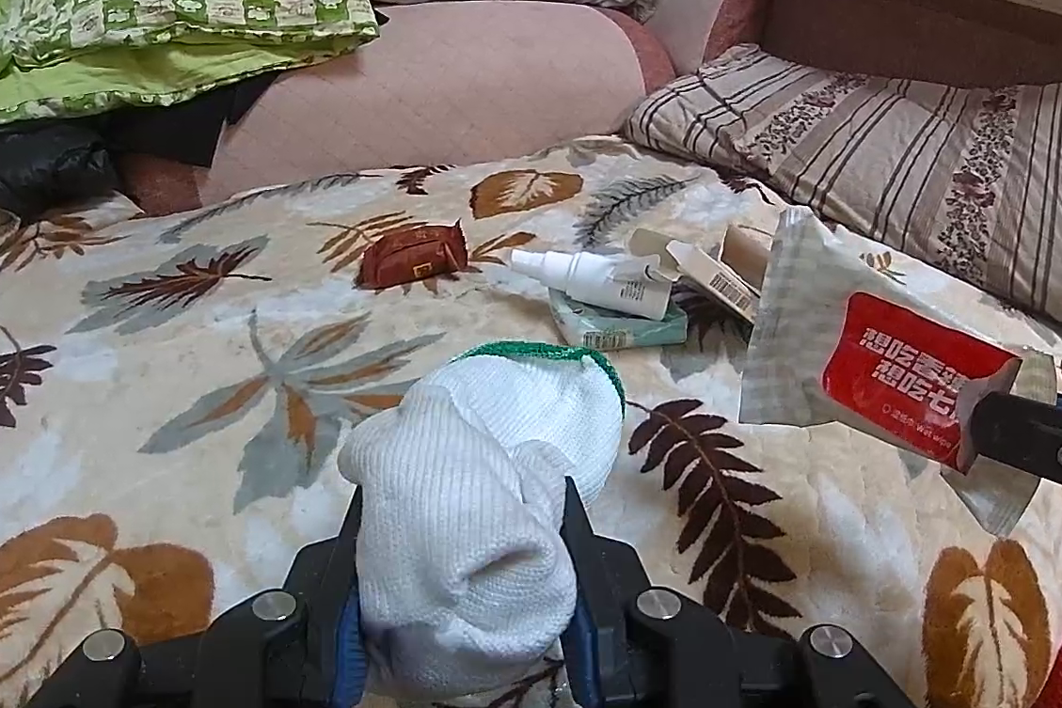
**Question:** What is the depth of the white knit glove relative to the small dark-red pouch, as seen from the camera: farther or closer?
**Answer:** closer

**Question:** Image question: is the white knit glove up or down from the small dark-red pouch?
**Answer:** down

